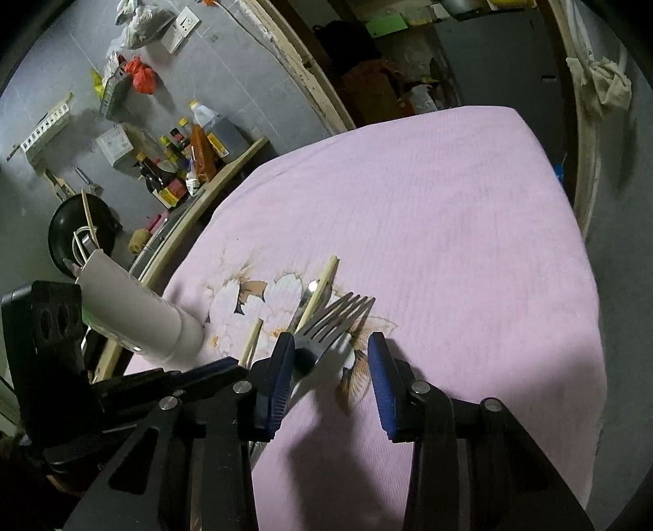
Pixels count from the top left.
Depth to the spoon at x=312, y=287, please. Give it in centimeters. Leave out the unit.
17.2

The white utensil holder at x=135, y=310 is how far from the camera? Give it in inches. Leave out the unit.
6.3

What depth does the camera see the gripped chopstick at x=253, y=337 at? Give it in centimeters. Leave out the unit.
17.0

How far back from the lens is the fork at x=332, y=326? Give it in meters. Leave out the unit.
0.135

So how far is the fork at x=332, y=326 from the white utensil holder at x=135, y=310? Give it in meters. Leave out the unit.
0.162

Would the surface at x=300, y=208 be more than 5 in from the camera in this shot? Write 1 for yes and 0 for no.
1

